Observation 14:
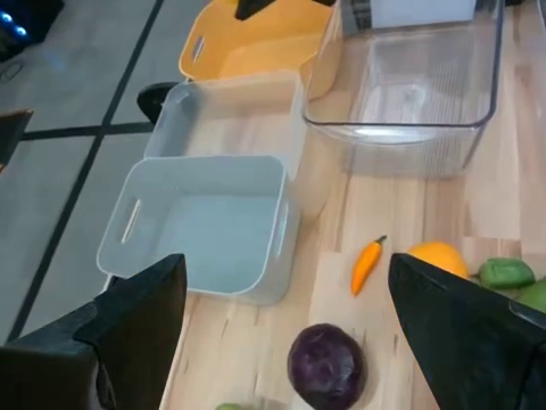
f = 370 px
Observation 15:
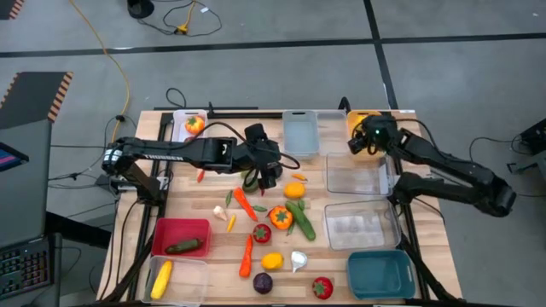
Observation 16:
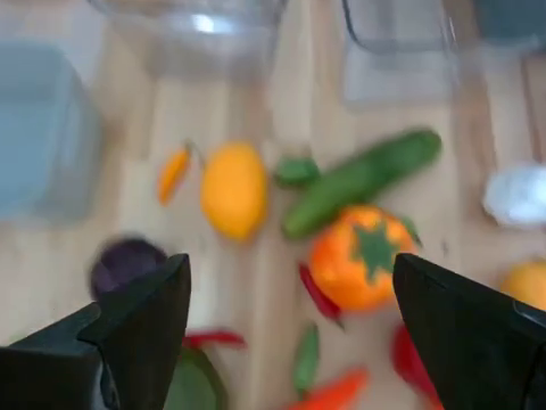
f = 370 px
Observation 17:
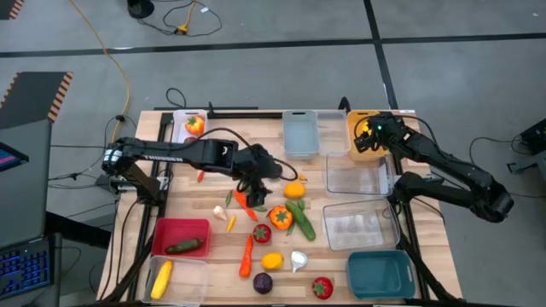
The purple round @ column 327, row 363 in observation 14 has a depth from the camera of 29.1 centimetres.
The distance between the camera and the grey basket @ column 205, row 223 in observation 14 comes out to 45.4 centimetres.
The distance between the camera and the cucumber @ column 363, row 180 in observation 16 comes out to 31.0 centimetres.
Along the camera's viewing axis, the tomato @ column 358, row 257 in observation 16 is 26.7 centimetres out.
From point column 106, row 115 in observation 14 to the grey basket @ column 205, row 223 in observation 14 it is 194.0 centimetres.
